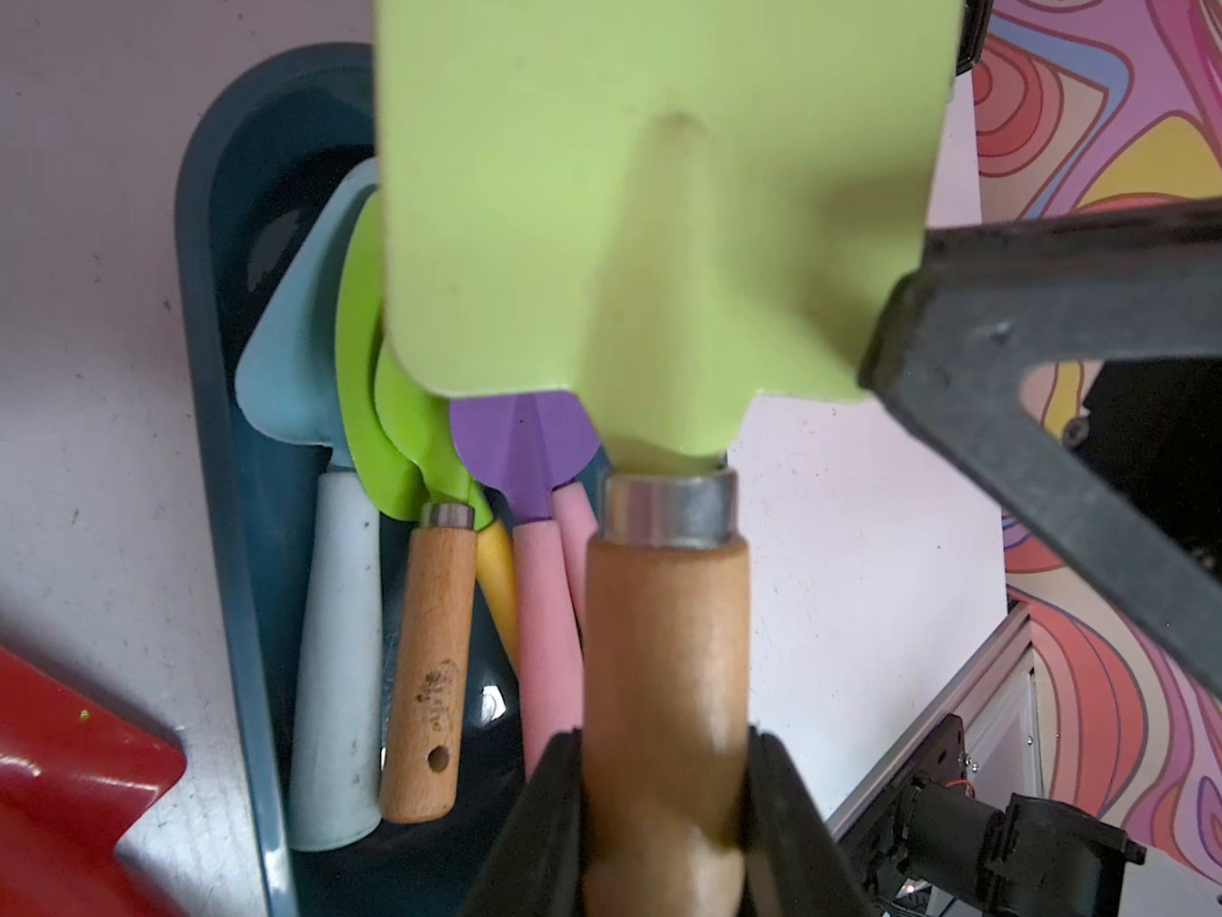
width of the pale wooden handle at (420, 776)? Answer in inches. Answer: Best guess: 0.8 inches.
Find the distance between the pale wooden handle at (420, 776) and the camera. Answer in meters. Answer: Estimated at 0.179 meters.
